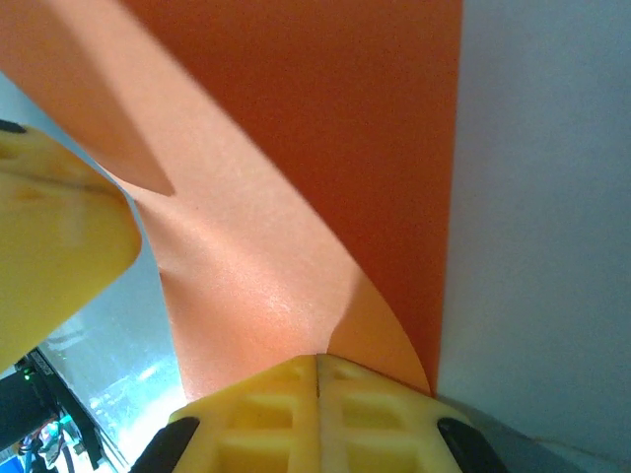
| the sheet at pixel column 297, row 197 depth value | 8 centimeters |
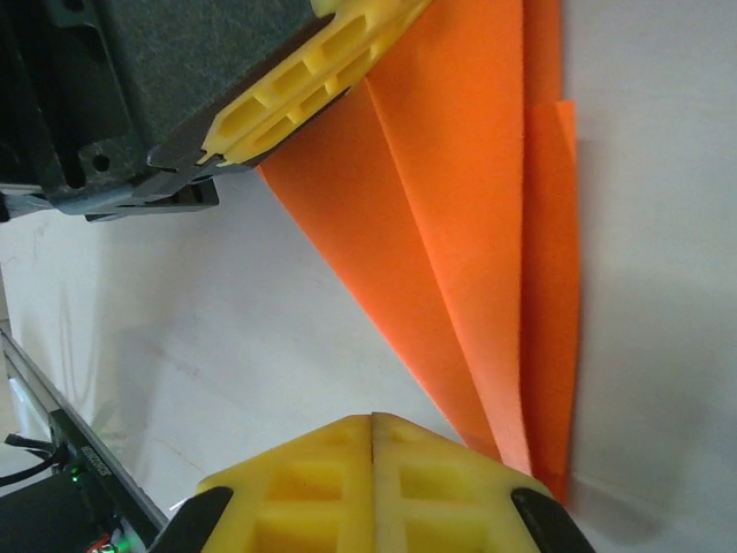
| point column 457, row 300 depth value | 10 centimeters |
